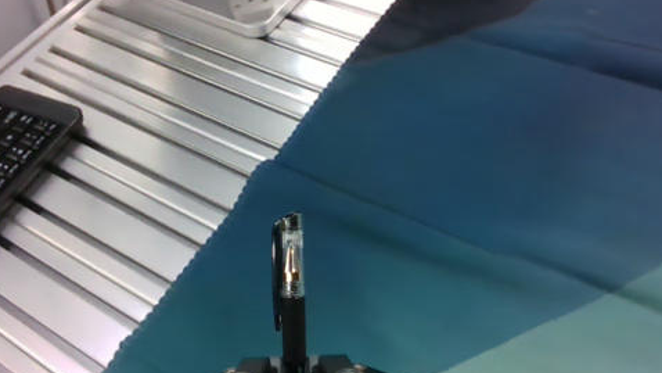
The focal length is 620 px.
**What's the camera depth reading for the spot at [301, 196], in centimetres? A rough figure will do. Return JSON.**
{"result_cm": 53}

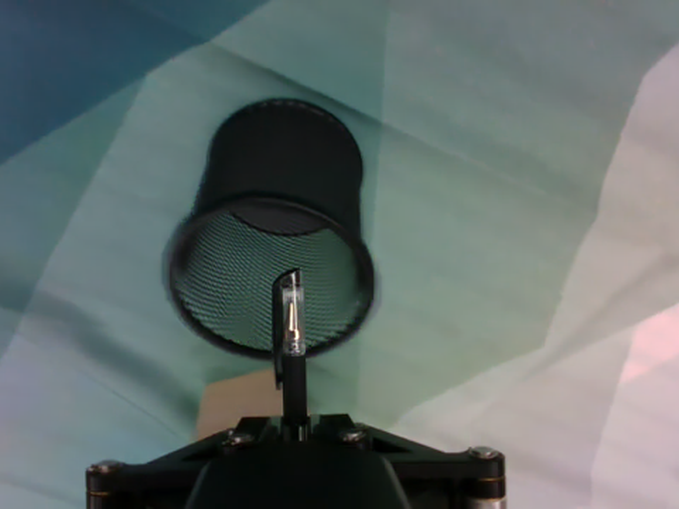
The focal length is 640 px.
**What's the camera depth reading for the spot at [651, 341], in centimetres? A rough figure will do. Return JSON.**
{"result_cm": 42}

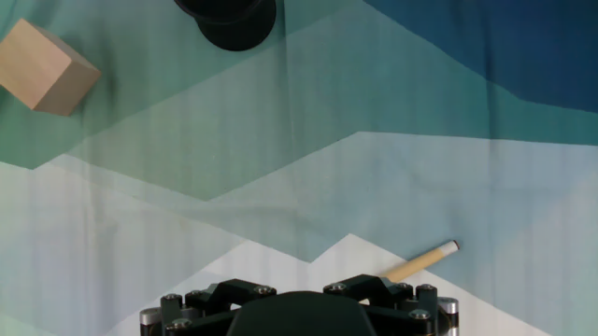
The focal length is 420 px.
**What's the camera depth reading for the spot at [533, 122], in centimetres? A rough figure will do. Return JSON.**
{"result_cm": 44}

